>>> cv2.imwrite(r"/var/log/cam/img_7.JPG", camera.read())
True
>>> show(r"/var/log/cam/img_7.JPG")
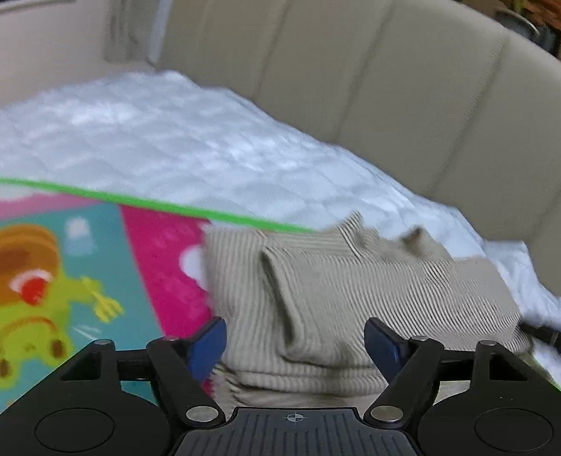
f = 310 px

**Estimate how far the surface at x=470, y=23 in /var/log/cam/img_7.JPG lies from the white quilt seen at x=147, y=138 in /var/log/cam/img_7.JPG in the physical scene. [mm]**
495

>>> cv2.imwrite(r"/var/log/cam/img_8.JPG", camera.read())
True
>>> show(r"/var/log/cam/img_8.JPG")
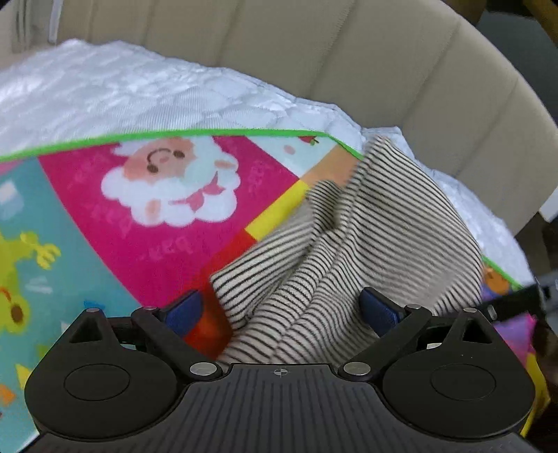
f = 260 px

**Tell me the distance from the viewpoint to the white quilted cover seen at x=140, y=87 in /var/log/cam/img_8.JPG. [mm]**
284

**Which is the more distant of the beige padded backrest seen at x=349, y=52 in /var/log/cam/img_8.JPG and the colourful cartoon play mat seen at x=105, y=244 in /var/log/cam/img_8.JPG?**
beige padded backrest

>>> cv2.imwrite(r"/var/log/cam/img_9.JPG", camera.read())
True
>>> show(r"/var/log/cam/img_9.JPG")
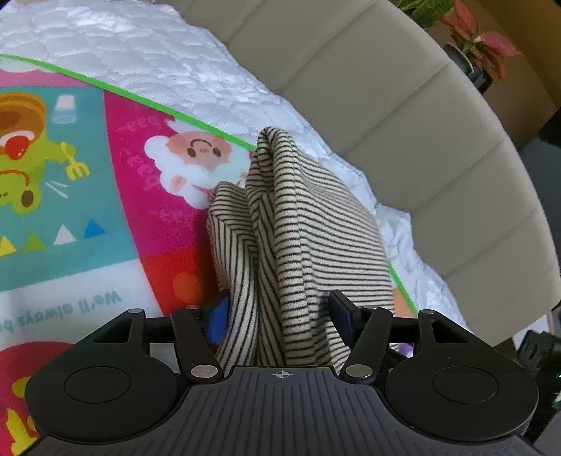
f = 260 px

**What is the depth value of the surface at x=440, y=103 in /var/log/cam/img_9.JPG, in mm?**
379

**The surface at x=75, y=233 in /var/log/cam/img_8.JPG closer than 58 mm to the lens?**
no

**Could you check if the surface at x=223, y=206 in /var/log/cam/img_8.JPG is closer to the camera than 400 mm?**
yes

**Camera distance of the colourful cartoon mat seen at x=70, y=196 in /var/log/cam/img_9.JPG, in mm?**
135

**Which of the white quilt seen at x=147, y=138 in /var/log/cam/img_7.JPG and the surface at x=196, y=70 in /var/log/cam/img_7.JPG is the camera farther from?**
surface at x=196, y=70 in /var/log/cam/img_7.JPG

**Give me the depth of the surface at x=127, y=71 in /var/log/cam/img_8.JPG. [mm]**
309

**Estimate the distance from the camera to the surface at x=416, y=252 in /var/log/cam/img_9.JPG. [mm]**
513

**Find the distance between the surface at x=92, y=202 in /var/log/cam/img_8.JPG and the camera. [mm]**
156

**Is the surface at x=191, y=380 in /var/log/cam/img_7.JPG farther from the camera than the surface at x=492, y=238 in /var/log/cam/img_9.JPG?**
no

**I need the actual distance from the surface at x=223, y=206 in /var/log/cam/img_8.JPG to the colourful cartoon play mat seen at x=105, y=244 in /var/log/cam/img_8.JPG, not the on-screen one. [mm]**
96

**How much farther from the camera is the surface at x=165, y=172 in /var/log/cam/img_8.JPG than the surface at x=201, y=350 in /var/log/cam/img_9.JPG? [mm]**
130

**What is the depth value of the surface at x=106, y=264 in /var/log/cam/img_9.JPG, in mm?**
135

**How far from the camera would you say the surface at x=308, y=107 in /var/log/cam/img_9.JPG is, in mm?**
480

